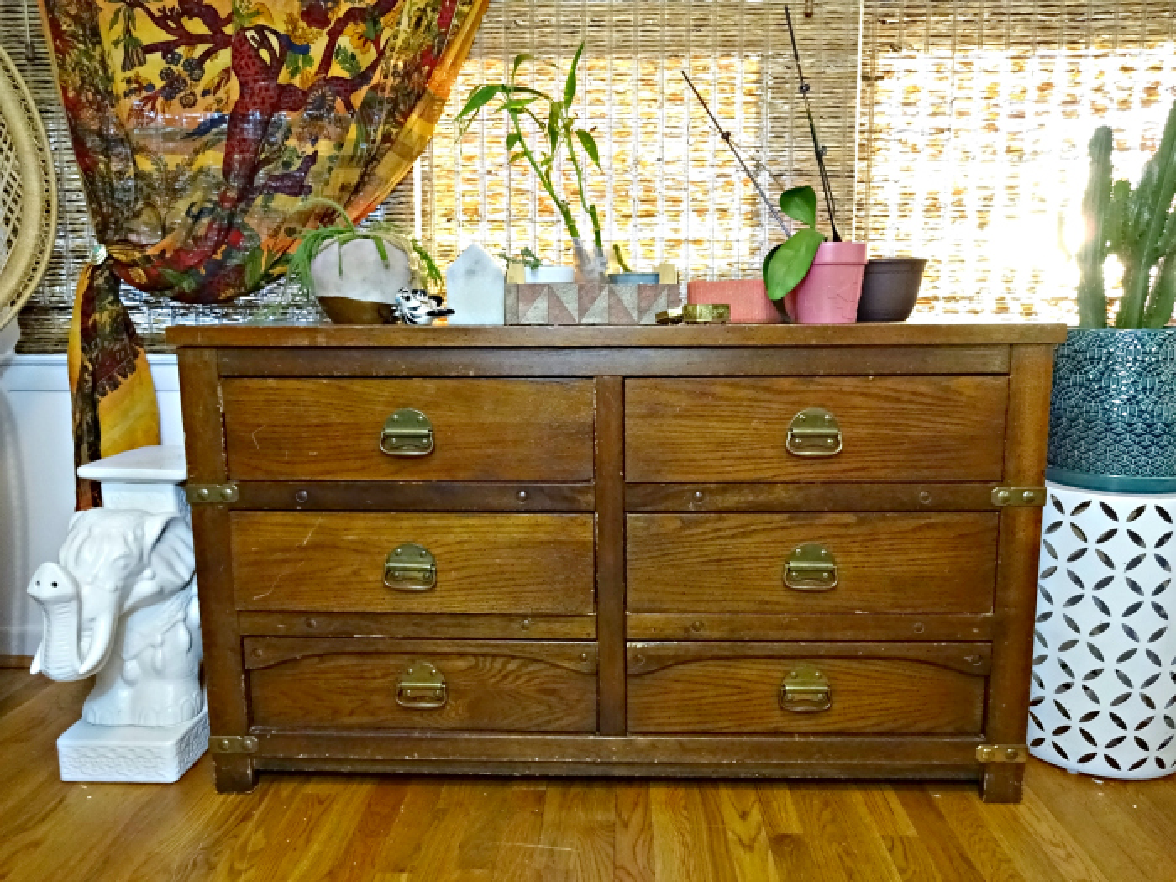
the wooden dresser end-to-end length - 4ft
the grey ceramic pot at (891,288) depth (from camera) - 5ft
